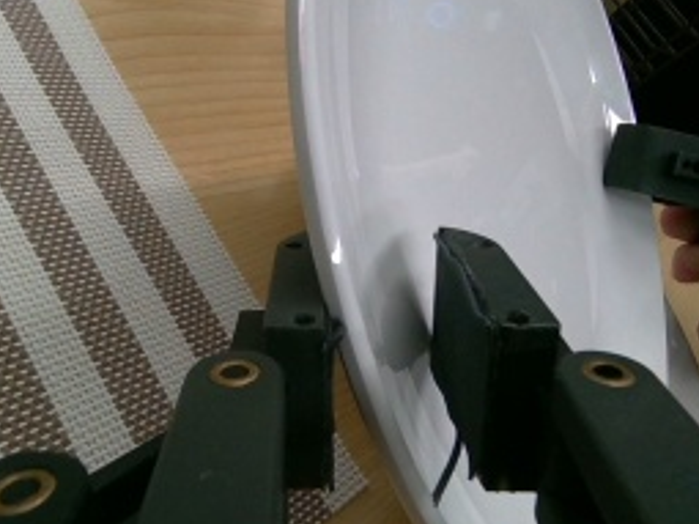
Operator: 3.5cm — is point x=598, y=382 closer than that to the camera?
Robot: no
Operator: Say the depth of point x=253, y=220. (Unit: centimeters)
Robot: 17.9cm
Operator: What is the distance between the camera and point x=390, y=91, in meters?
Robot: 0.123m
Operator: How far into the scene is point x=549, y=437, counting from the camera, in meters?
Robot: 0.076m
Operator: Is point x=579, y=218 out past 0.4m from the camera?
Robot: no
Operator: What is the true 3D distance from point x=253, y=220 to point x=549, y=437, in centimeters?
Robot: 12.1cm
